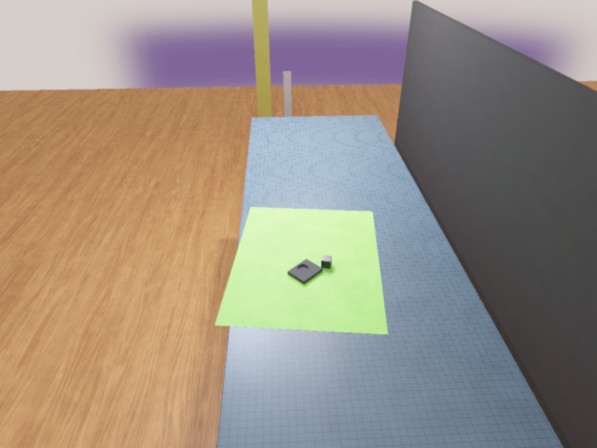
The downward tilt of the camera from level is 34 deg.
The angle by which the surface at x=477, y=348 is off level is 0 deg.
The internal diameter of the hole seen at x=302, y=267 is 3 cm.
